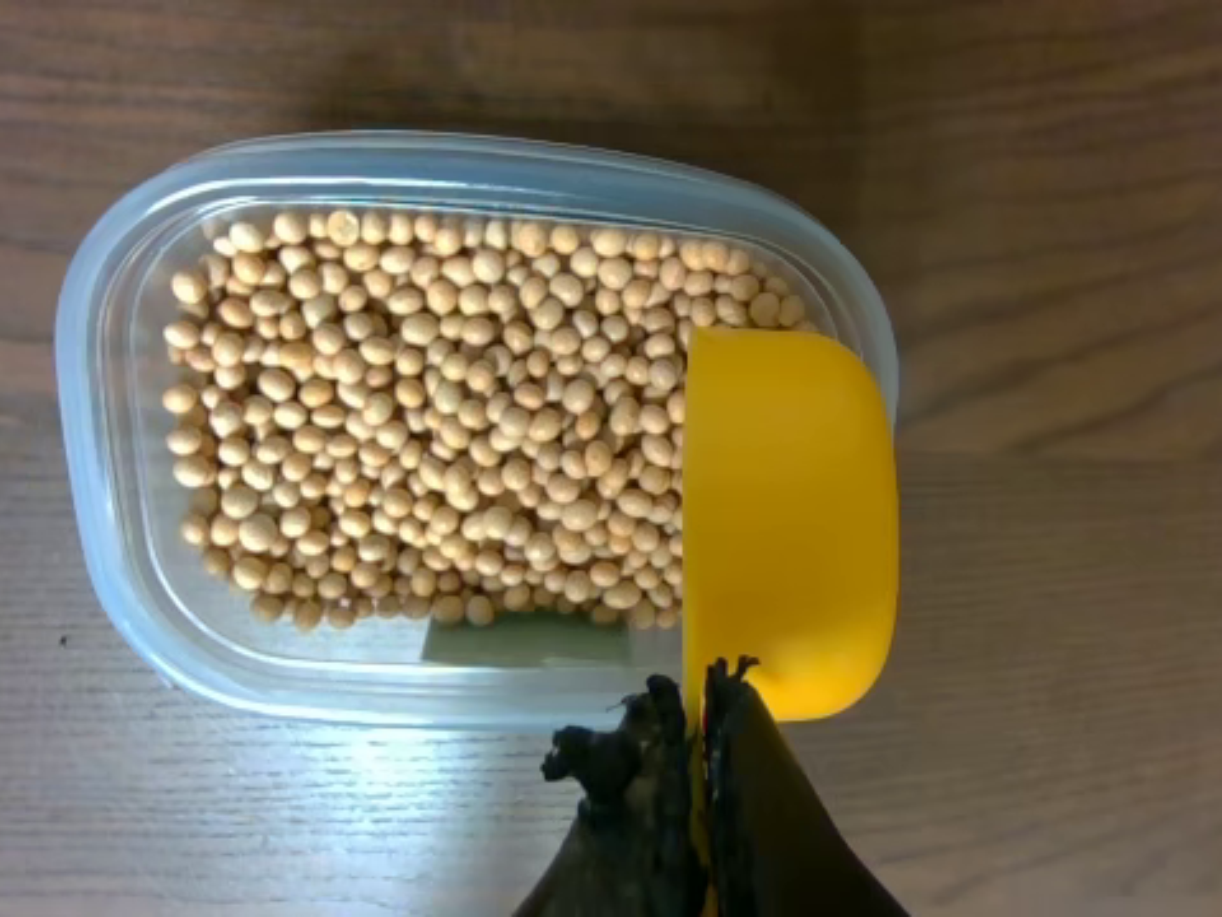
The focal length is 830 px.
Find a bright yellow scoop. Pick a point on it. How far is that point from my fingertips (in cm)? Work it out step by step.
Where the fingertips would meet: pixel (667, 757), depth ≈ 9.5 cm
Bright yellow scoop: pixel (787, 431), depth ≈ 11.6 cm
Ahead = object depth − fingertip depth = 11.6 − 9.5 = 2.1 cm
Right of the fingertips ≈ 1.7 cm
Down from the fingertips ≈ -3.8 cm
Total distance = √(ahead² + right² + down²) = √(2.1² + 1.7² + (-3.8)²) = 4.7 cm
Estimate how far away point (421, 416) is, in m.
0.185
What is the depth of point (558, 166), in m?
0.153
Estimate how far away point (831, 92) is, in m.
0.218
